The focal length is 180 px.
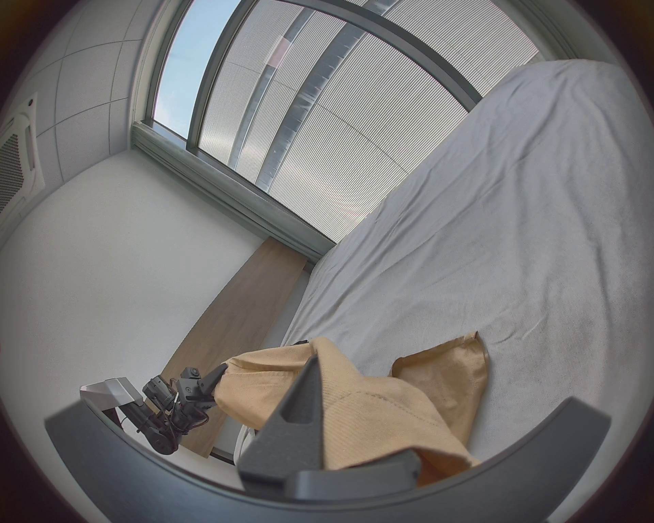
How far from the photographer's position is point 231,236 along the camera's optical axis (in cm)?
134.4

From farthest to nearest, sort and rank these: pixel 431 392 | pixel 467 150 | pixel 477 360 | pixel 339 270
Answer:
pixel 339 270 > pixel 467 150 > pixel 431 392 > pixel 477 360

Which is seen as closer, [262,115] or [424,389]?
[424,389]

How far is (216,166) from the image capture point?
126.4 centimetres

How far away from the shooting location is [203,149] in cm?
126.5

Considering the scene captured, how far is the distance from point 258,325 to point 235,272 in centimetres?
43.2

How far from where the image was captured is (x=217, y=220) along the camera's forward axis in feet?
4.417

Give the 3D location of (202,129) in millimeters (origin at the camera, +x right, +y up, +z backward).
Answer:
(-1104, 1180, -1137)

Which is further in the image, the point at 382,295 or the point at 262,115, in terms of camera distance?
the point at 262,115

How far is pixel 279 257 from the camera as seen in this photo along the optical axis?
1.389 metres

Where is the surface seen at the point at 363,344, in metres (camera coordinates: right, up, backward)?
(0.092, -0.200, -0.401)

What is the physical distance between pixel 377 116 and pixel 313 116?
0.409 metres

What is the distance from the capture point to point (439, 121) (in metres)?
0.764

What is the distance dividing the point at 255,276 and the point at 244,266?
0.368 feet

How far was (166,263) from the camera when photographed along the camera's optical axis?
924 millimetres

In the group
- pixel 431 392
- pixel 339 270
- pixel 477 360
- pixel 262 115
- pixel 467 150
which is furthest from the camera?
pixel 262 115

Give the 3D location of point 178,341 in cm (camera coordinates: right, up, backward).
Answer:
(-81.1, -43.3, -74.2)

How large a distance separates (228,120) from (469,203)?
65.37 inches

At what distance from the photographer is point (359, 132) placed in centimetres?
94.7

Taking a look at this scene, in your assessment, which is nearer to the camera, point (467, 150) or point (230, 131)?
point (467, 150)

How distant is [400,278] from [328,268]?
71.4 cm

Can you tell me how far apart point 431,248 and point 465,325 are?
221 mm

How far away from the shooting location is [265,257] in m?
1.327
